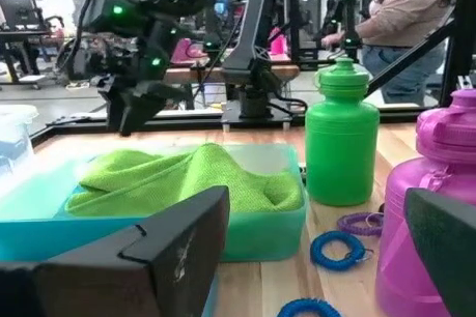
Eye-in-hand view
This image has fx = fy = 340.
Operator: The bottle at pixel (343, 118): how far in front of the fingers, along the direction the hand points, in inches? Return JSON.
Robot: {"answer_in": 10.8}
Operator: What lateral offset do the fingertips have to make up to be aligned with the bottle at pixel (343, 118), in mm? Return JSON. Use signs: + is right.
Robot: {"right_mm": 58}
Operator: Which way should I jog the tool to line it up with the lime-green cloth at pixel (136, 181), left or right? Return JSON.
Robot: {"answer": "left"}
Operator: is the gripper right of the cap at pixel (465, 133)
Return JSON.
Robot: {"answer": false}
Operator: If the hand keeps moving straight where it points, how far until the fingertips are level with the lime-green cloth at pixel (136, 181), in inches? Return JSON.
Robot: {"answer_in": 10.1}
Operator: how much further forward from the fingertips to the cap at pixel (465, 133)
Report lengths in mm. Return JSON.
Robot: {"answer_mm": 94}
